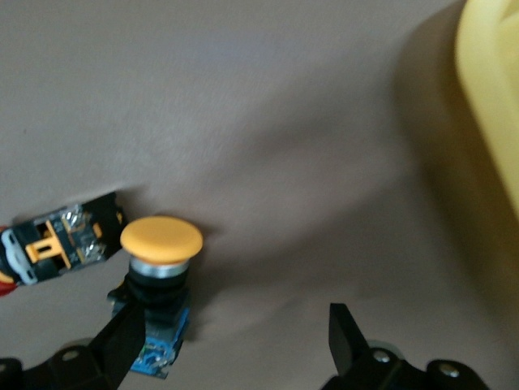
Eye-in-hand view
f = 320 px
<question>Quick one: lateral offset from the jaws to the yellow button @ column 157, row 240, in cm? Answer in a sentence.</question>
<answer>Lining my fingers up with the yellow button @ column 157, row 240 takes a sideways move of 4 cm left.</answer>
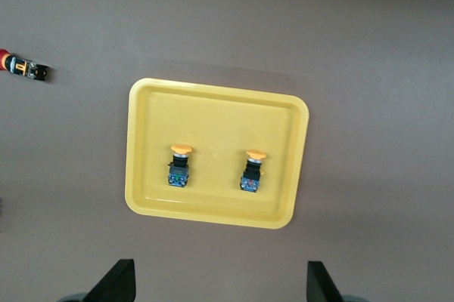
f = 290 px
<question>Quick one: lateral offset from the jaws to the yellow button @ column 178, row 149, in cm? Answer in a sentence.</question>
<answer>Lining my fingers up with the yellow button @ column 178, row 149 takes a sideways move of 11 cm left.</answer>
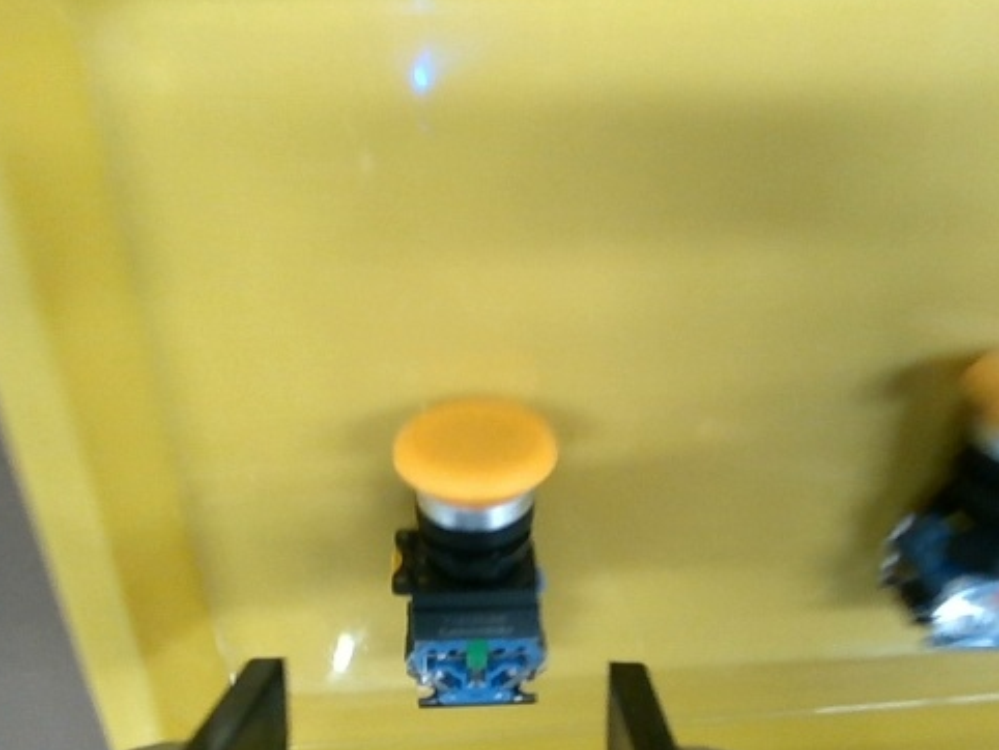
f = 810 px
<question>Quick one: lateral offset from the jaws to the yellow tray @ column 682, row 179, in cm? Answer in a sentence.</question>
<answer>Lining my fingers up with the yellow tray @ column 682, row 179 takes a sideways move of 5 cm right.</answer>
